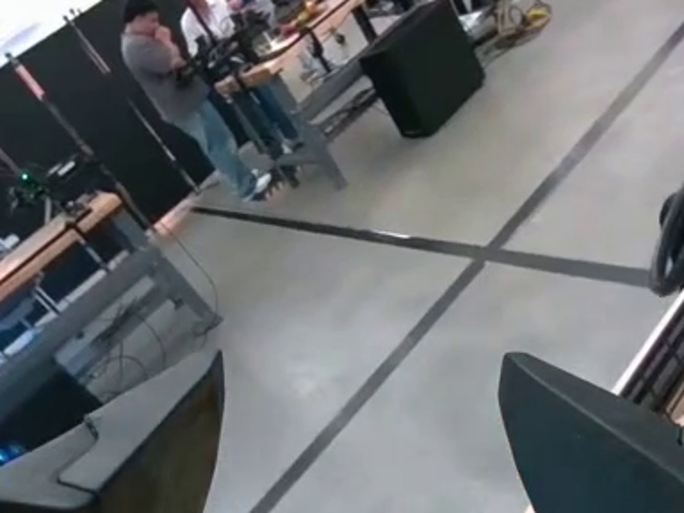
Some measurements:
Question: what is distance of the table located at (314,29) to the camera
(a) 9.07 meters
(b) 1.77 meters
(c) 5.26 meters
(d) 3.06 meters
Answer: (d) 3.06 meters

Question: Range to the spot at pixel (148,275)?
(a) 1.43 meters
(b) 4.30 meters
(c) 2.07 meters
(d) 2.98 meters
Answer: (d) 2.98 meters

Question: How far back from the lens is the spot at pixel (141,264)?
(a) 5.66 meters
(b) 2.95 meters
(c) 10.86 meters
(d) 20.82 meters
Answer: (b) 2.95 meters

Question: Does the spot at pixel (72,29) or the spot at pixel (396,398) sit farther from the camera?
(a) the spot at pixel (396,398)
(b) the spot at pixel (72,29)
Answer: (b) the spot at pixel (72,29)

